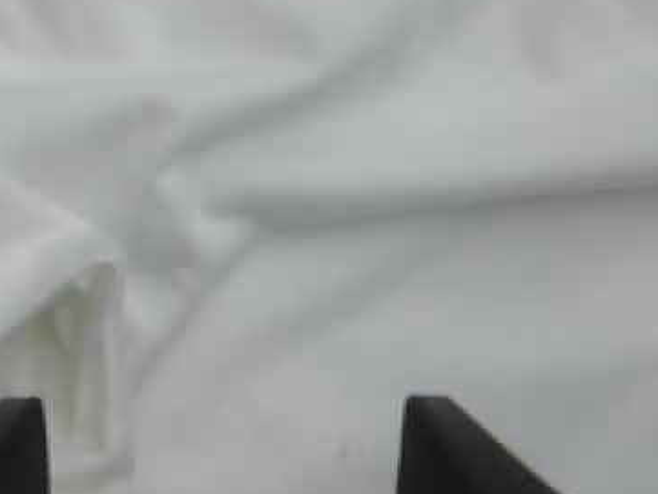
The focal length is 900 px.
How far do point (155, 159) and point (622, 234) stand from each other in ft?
0.474

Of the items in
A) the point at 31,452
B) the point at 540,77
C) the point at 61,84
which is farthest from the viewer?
the point at 540,77

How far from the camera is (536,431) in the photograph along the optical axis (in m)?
0.274

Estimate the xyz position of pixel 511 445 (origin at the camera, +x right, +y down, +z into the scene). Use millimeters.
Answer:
(52, 57, 270)

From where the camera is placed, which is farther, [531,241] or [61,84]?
[531,241]

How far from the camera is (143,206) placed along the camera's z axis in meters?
0.218

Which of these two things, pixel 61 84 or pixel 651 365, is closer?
pixel 61 84

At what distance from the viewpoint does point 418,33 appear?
0.243 metres

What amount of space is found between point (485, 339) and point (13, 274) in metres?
0.134

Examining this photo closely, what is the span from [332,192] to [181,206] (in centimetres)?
4.2

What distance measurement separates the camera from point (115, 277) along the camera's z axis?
21.4 cm

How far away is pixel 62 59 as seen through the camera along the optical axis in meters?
0.205

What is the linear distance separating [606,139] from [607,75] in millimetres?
18

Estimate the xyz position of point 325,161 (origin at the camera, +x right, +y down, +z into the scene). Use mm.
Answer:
(-1, -23, 238)

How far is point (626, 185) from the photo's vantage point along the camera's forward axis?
0.280 metres

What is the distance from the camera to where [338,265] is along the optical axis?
0.796 ft

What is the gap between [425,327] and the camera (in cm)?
25.6

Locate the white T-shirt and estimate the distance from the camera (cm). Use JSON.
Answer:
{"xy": [376, 104], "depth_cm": 24.2}
